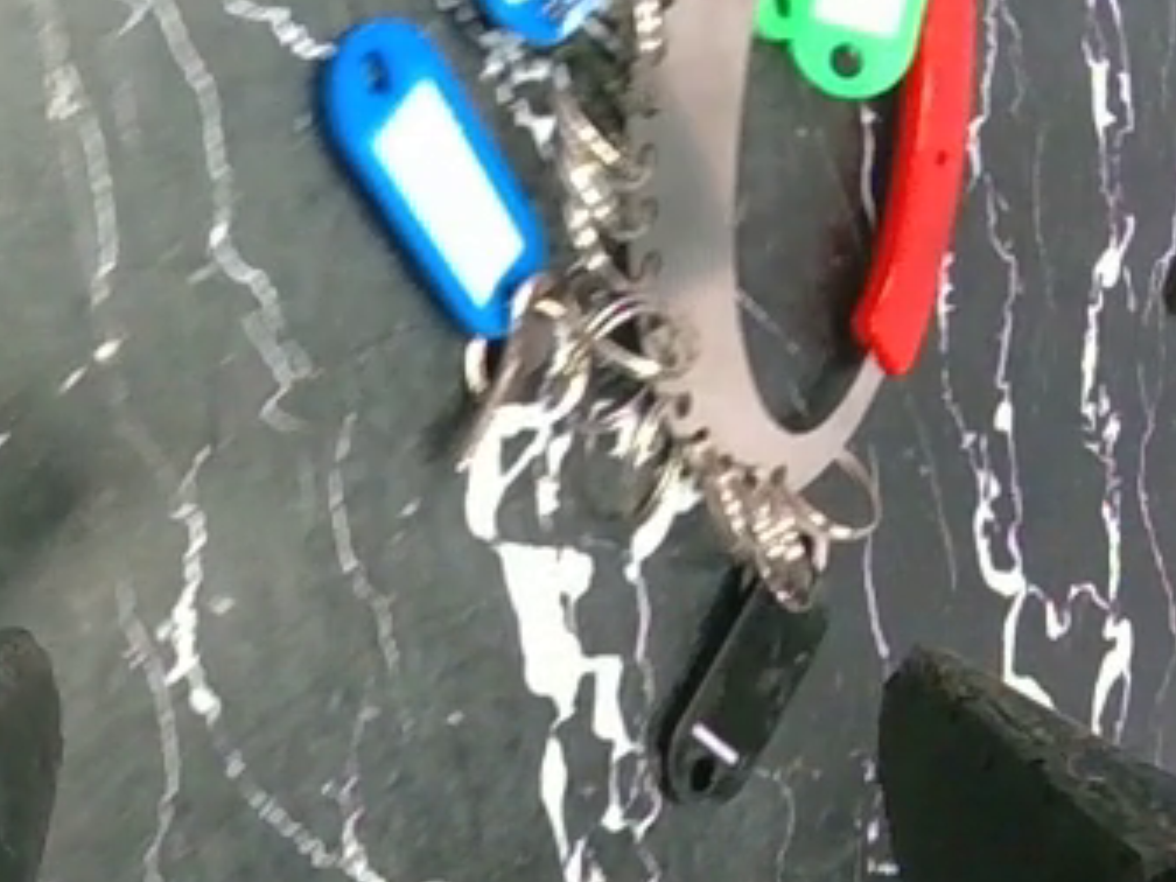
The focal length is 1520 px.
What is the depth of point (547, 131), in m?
0.224
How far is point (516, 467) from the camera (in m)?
0.227
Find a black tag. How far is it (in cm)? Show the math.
Position in the image: (768, 631)
Opposite edges: (691, 800), (780, 603)
Size in the image = sqrt((780 - 691)^2 + (800 - 603)^2) = 216 px
Physical size ≈ 3.9 cm
Depth = focal length * physical size / size in the image = 1520 * 3.9 / 216 = 27.4 cm
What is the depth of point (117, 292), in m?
0.179
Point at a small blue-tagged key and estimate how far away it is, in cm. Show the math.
Position in the image: (407, 131)
Opposite edges: (347, 37), (517, 298)
Size in the image = sqrt((517 - 347)^2 + (298 - 37)^2) = 311 px
Physical size ≈ 4.4 cm
Depth = focal length * physical size / size in the image = 1520 * 4.4 / 311 = 21.5 cm
